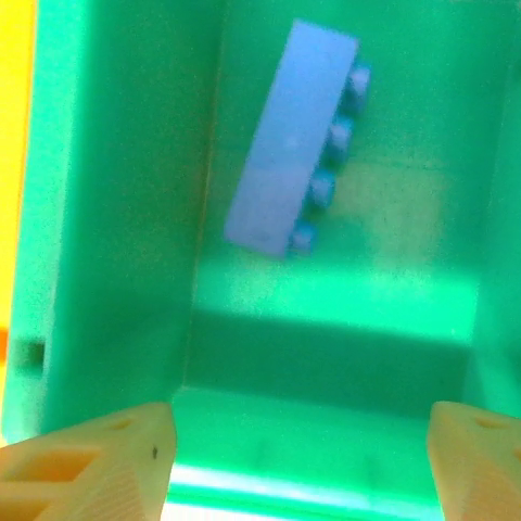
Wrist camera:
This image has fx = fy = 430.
Would you say the end effector should go up or down, in its camera view, to point directly at the pale blue brick at <291, 142>? In the picture, up.
do i go right to grab the green plastic bin at <110, 217>? (yes/no) No.
how far do I still have to push forward to be even with the green plastic bin at <110, 217>
Give it in mm. 16 mm in the pointing direction.
